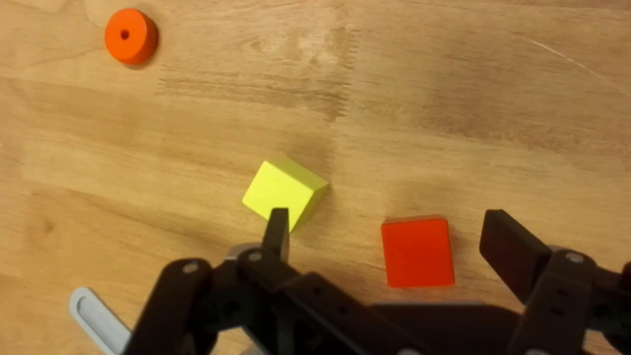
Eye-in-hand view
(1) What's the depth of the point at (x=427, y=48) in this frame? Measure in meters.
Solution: 0.207
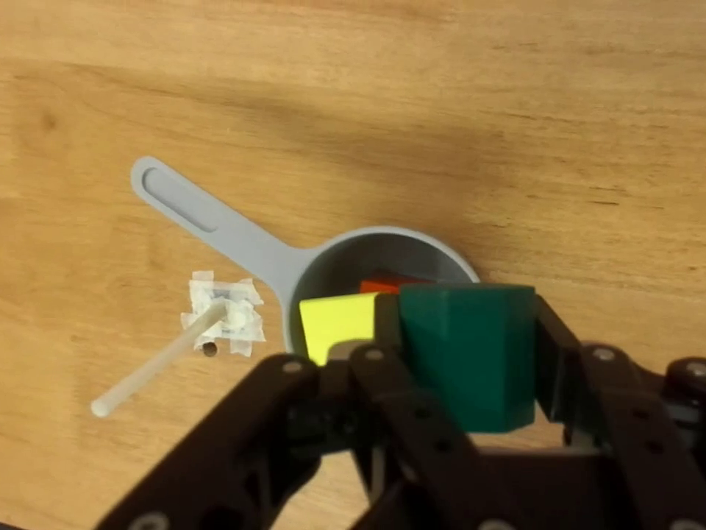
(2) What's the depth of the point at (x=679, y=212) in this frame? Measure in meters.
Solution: 0.236
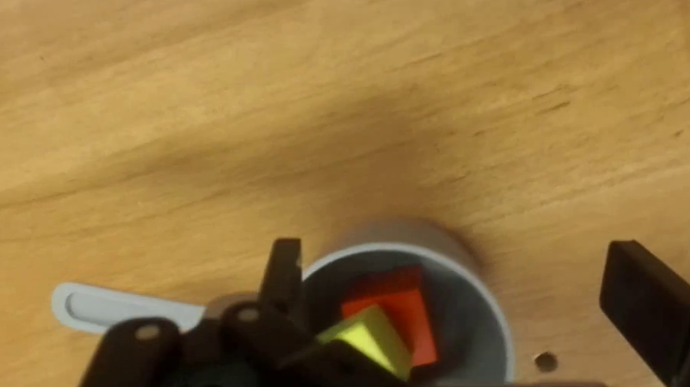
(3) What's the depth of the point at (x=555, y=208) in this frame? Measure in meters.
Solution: 0.234
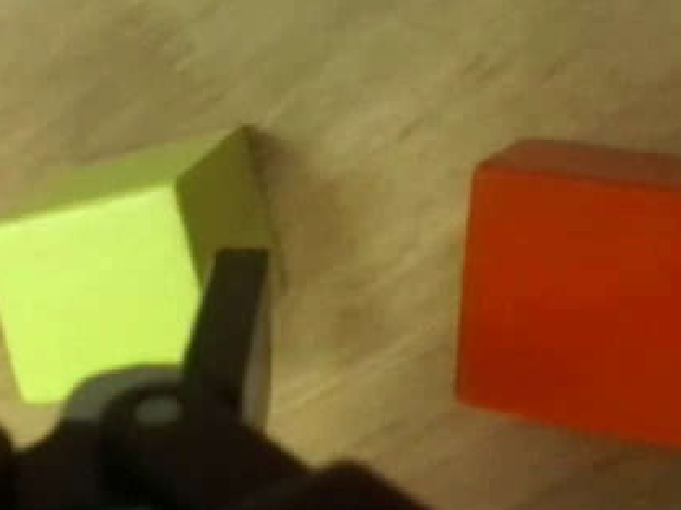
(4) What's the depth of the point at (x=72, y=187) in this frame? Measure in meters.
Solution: 0.185
